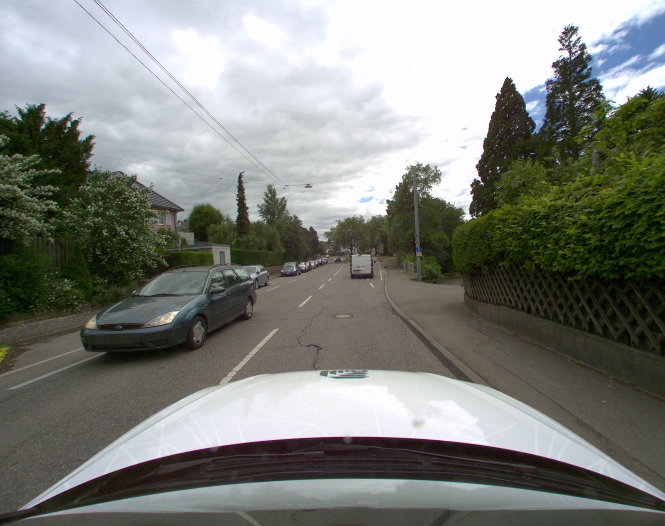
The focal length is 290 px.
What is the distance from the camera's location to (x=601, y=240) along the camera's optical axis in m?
3.05

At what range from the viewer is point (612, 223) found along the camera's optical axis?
2.89m

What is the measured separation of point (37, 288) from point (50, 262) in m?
0.81

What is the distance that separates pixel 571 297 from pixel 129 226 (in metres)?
14.1

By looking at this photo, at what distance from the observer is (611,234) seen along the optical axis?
9.69ft

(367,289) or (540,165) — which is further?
(367,289)

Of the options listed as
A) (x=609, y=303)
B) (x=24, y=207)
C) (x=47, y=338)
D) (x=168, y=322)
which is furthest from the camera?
(x=24, y=207)

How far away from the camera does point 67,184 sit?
539 inches

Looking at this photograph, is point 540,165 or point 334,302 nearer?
point 540,165

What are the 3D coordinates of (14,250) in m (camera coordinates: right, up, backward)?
(-8.94, 0.34, -8.51)

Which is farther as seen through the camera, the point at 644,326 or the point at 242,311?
the point at 242,311

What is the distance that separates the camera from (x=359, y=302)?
10226 mm

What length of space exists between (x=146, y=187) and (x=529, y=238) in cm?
1339

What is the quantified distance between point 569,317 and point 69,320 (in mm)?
11308

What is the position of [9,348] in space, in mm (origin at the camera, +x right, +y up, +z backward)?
(-6129, -1595, -5790)

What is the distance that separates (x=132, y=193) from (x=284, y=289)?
25.6 ft

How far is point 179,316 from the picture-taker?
506 cm

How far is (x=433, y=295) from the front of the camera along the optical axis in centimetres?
1097

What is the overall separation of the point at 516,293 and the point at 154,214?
1428cm

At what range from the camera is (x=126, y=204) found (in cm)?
1204

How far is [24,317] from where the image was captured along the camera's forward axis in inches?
336

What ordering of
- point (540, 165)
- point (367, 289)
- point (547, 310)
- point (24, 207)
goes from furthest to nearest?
1. point (367, 289)
2. point (24, 207)
3. point (540, 165)
4. point (547, 310)

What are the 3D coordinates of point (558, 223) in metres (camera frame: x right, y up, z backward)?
(2.90, 0.50, -3.68)
